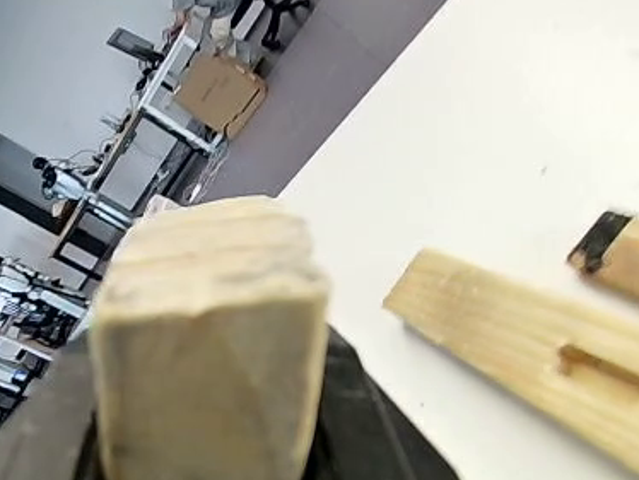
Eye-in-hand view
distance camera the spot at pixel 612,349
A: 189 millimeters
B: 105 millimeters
A
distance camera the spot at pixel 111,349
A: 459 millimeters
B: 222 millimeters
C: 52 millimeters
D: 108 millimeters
C
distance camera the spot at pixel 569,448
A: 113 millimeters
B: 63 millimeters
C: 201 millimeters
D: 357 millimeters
C
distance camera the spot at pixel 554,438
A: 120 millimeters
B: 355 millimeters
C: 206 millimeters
C
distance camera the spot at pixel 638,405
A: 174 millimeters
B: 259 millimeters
A
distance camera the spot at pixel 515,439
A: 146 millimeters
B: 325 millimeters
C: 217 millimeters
C
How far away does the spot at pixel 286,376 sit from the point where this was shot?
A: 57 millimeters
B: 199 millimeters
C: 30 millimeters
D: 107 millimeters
A
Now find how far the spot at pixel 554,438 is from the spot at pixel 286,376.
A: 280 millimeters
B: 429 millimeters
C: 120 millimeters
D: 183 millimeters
D
